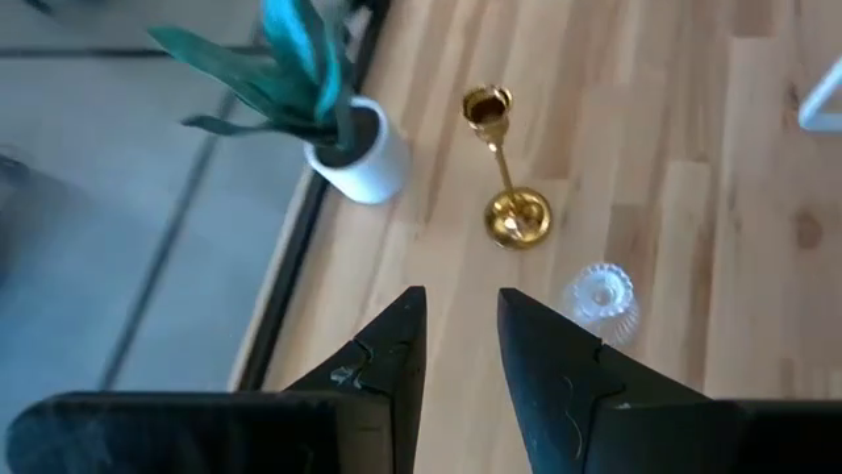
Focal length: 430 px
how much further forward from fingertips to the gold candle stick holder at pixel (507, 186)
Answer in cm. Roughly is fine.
Close to 26 centimeters.
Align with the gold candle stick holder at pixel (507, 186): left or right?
right
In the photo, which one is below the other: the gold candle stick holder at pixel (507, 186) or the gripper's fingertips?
In the photo, the gripper's fingertips are below the gold candle stick holder at pixel (507, 186).
